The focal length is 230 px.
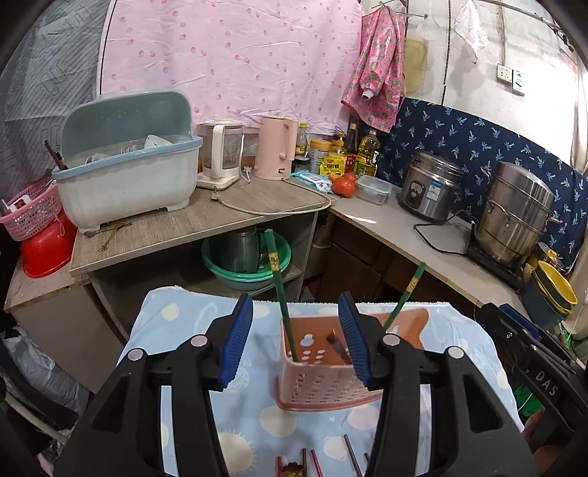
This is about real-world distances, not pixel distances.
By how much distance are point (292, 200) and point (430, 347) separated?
56.1 centimetres

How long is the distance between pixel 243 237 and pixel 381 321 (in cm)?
59.6

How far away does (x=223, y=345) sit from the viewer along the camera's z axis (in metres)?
0.076

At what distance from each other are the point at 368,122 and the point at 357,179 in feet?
1.426

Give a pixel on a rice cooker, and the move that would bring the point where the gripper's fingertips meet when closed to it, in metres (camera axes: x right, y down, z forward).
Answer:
(430, 186), offset (0.529, -0.236, 0.624)

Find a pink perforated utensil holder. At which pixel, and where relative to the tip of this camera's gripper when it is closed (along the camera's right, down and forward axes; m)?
(323, 382), offset (0.031, 0.116, 0.071)

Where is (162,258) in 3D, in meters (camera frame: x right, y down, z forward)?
(-0.550, 0.085, 0.824)

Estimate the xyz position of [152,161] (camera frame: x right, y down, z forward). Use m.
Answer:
(-0.322, -0.175, 0.417)

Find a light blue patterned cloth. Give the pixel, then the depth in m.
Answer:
[183,330], 0.316 m

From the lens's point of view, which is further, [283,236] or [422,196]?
[283,236]

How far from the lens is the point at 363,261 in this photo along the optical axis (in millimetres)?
877

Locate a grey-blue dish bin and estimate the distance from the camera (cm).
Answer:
[125, 184], 39.8 cm

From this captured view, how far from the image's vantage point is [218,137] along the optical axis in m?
0.605

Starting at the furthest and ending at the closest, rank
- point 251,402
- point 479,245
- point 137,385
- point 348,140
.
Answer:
point 348,140 > point 479,245 > point 251,402 > point 137,385

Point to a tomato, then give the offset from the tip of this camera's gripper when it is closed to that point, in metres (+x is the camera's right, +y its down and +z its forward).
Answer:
(344, 185), offset (0.197, -0.244, 0.737)

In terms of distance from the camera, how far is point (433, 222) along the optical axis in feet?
2.702

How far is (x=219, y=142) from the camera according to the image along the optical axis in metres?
0.616

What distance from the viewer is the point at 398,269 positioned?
72.8 centimetres

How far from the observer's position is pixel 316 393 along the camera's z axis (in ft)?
0.720

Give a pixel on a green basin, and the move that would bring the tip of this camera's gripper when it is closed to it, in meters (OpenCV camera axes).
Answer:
(239,276), offset (-0.181, 0.089, 0.588)

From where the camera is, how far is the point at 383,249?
79.2cm

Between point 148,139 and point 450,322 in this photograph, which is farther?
point 148,139

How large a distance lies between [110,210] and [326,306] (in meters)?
0.541
